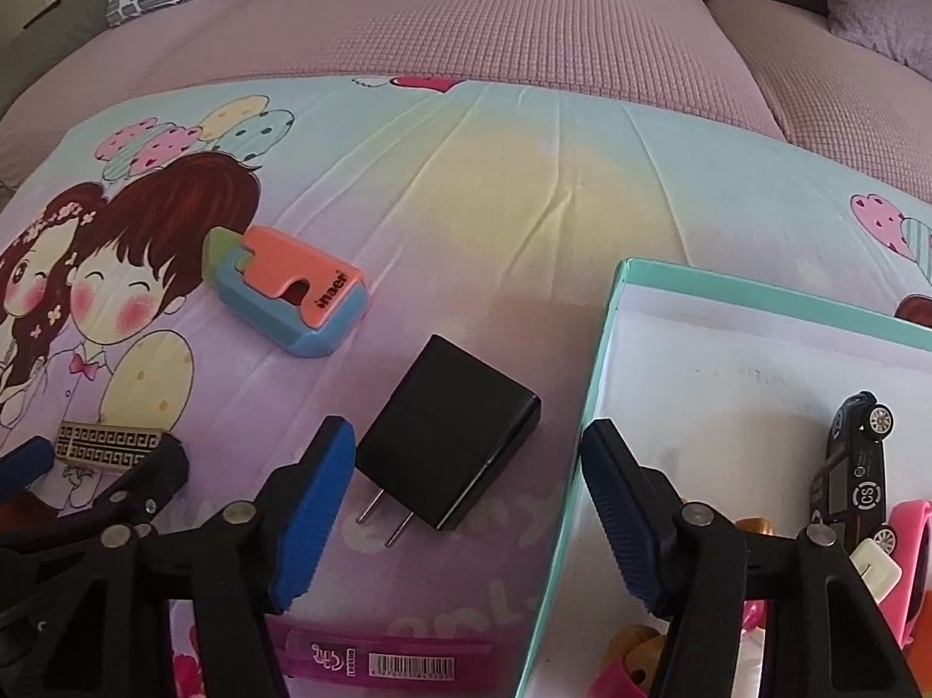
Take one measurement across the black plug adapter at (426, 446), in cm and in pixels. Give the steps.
True size: about 4.0 cm
Edge pixels: (379, 414), (486, 487)
Apparent size = sqrt((486 - 379)^2 + (487 - 414)^2) = 130 px
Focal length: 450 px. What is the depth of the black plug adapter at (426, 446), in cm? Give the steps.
Distance from the camera = focal length * true size / apparent size = 450 * 4.0 / 130 = 13.8 cm
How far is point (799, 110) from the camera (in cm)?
31.7
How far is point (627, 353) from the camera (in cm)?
16.4
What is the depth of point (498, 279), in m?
0.190
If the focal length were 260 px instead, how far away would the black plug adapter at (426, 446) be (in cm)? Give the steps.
Distance from the camera = focal length * true size / apparent size = 260 * 4.0 / 130 = 8.0 cm
